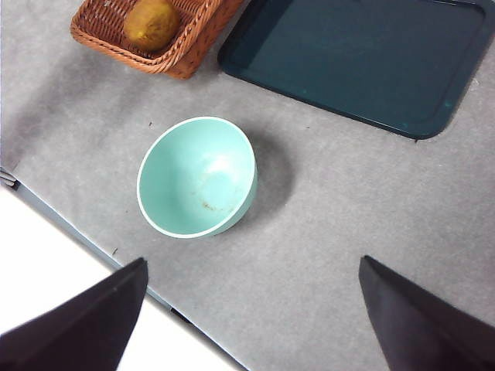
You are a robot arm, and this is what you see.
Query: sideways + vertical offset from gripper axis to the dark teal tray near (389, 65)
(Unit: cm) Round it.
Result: 14 centimeters to the right and 6 centimeters up
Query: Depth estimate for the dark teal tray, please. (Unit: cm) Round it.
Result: 35 centimeters
